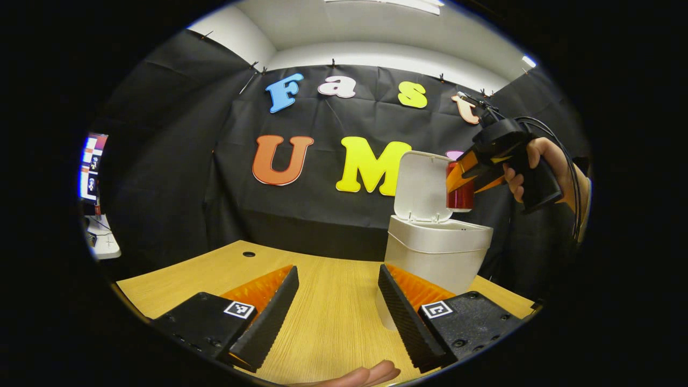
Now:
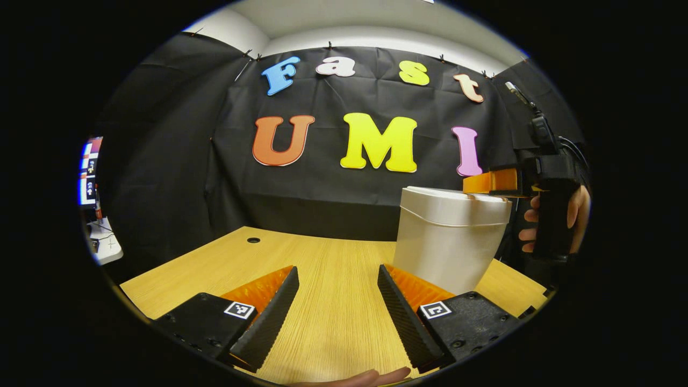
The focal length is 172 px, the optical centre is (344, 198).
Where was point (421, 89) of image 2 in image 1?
[418, 112]
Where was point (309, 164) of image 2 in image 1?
[306, 186]
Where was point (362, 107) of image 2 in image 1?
[360, 130]
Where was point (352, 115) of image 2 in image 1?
[350, 138]
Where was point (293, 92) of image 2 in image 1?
[294, 111]
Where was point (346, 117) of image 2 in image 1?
[344, 140]
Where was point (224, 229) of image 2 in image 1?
[220, 242]
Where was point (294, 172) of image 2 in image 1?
[291, 192]
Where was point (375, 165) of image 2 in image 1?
[369, 190]
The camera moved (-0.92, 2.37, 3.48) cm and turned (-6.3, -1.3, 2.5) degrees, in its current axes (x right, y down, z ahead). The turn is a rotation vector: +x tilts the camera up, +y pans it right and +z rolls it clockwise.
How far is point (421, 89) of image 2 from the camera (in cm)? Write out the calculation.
In image 1: (418, 112)
Lens distortion: too large to triangulate
Estimated depth ≈ 71.0 cm
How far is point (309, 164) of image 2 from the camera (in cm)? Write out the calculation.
In image 1: (306, 186)
Lens distortion: small
Without the rotation = (306, 186) rotated by (6.3, 1.3, -2.5) degrees = (309, 168)
Disparity in y = 168 - 164 = 4 px, too small to triangulate
Estimated depth ≈ 70.7 cm
